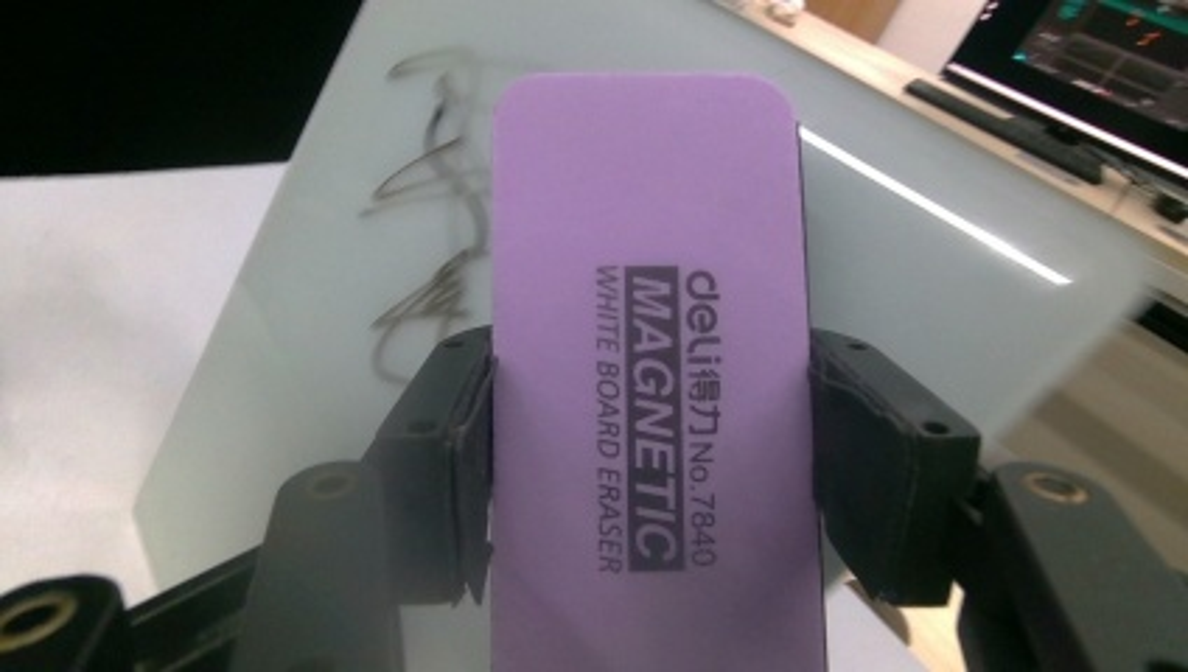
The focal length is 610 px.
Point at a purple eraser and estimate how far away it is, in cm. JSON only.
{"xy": [657, 561], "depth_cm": 8.9}
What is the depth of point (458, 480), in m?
0.07
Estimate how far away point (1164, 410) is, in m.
1.10
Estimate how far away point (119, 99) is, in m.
0.88
